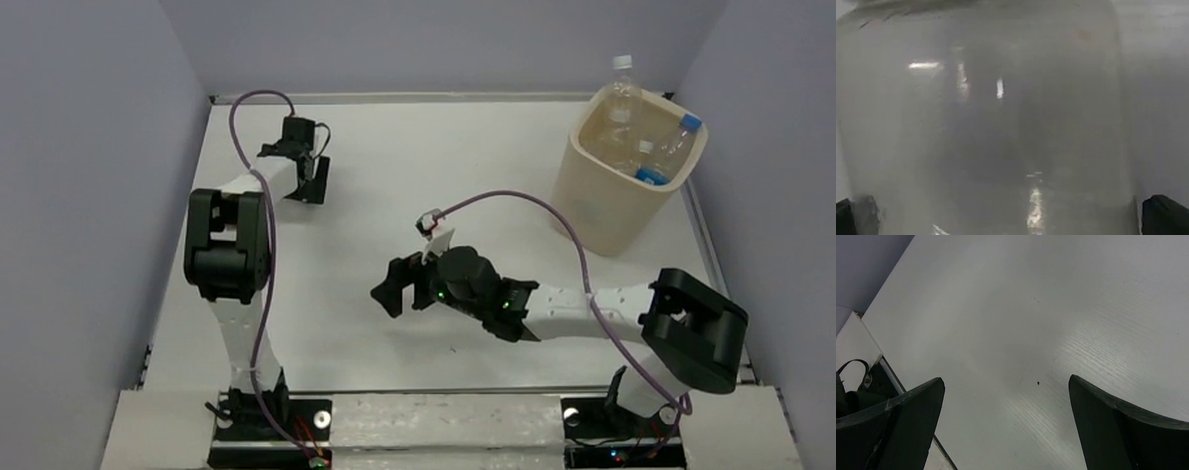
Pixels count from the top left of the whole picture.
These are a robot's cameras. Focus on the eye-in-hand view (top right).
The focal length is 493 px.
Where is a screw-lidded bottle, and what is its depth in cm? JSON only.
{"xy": [996, 190], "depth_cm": 12.7}
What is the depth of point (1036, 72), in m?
0.122
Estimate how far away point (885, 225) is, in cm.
13.2
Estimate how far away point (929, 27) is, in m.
0.116
